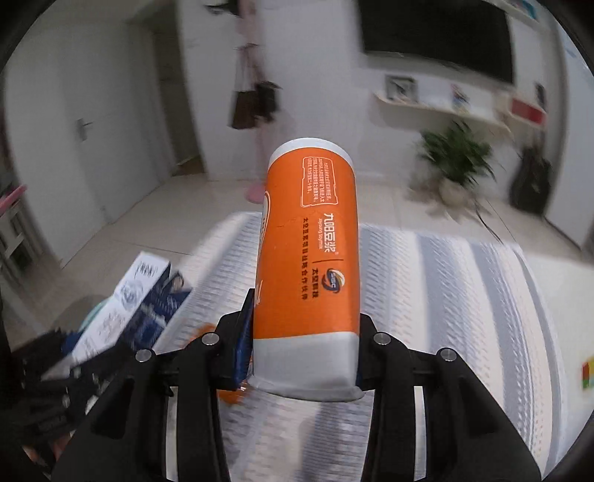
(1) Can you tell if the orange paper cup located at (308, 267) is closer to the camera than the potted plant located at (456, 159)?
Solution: yep
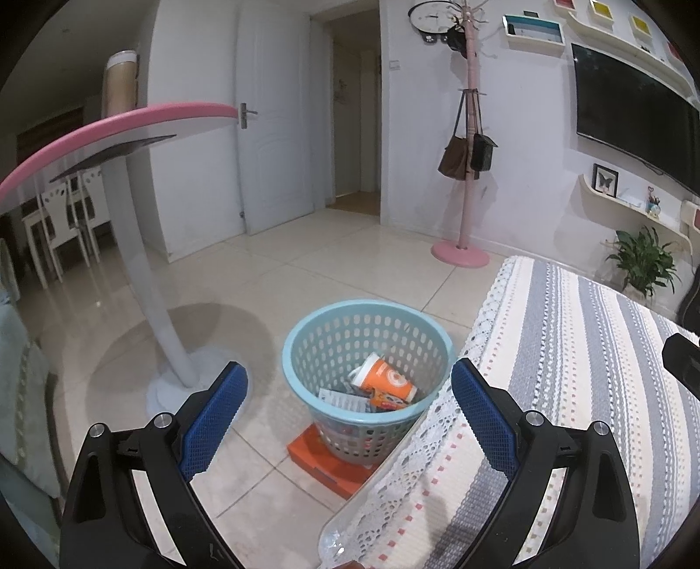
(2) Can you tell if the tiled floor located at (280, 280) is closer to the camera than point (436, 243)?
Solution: yep
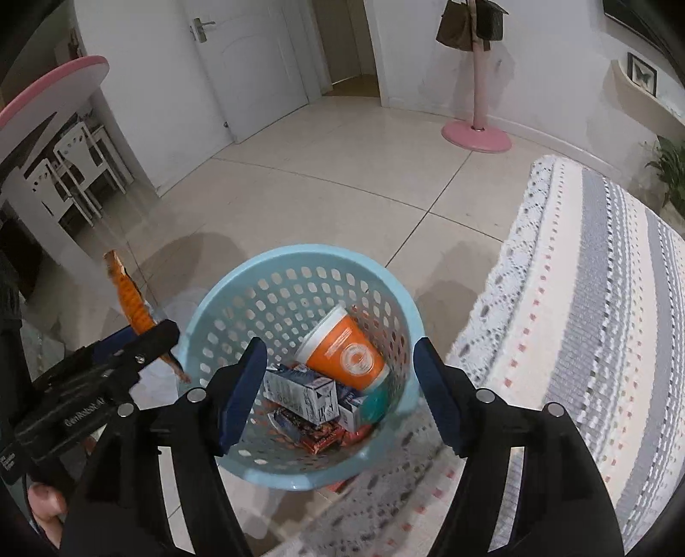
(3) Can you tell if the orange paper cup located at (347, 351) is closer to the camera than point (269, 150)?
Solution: yep
